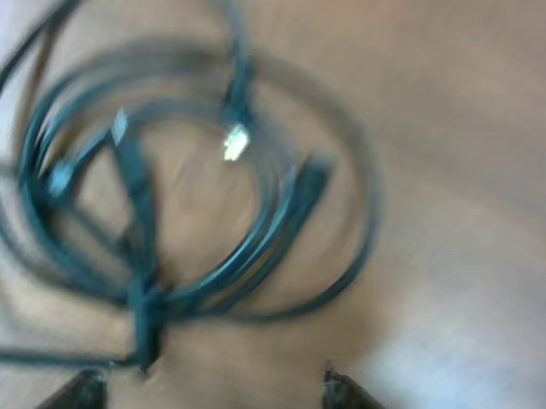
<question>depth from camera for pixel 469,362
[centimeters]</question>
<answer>28.6</answer>
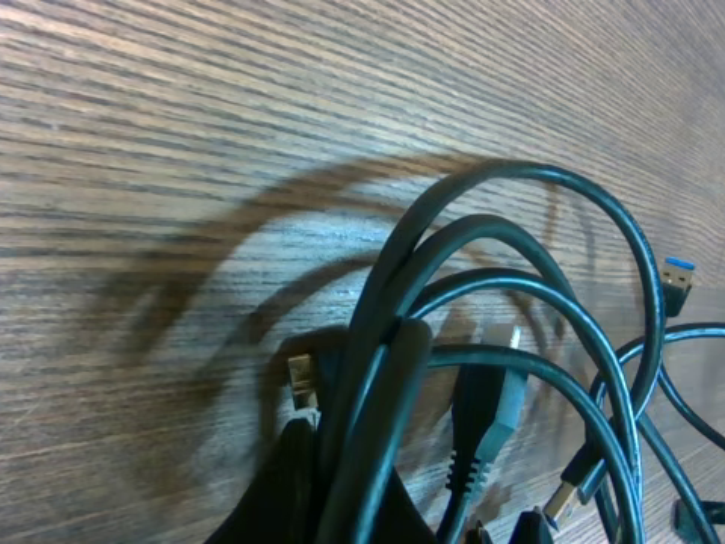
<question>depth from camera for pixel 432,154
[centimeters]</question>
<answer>13.4</answer>
